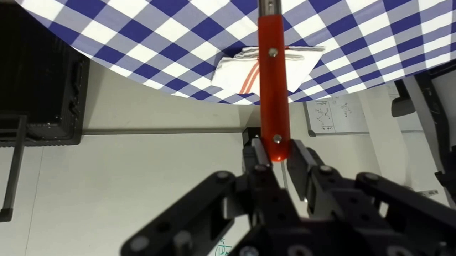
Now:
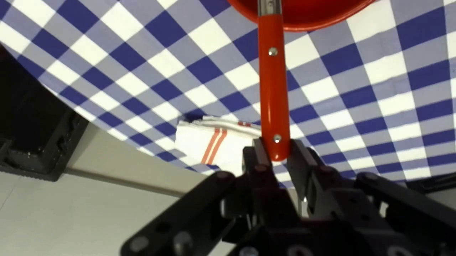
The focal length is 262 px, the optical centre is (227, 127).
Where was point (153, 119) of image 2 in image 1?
[190, 61]
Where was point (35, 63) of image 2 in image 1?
[69, 28]
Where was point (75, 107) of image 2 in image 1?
[110, 67]
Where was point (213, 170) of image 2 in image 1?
[245, 99]
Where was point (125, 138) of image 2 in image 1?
[161, 86]
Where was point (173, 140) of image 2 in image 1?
[210, 77]
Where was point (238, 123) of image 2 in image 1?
hidden
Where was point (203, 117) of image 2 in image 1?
[243, 49]
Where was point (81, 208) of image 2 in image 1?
[113, 162]
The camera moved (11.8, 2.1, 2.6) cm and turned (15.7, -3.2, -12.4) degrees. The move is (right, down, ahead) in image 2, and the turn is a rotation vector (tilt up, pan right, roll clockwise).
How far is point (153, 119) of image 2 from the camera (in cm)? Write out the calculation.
Same point in image 1: (190, 61)
Lens distortion: small
Corrected for the turn = (190, 61) rotated by (-15.7, 3.2, 12.4) degrees = (213, 129)
Shift in x = 213 - 153 = 60 px
Pixels from centre = 213 - 227 = -14 px
Depth = (focal length * move right - pixels from centre * move ahead) / shift = (262 * 11.8 - (-14) * 2.6) / 60 = (3091.6 - (-36.4)) / 60 = 3128 / 60 = 52.1 cm
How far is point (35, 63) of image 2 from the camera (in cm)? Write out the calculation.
Same point in image 1: (69, 28)
Lens distortion: small
Corrected for the turn = (69, 28) rotated by (-15.7, 3.2, 12.4) degrees = (114, 79)
Shift in x = 114 - 35 = 79 px
Pixels from centre = 114 - 227 = -113 px
Depth = (focal length * move right - pixels from centre * move ahead) / shift = (262 * 11.8 - (-113) * 2.6) / 79 = (3091.6 - (-293.8)) / 79 = 3385.4 / 79 = 42.9 cm
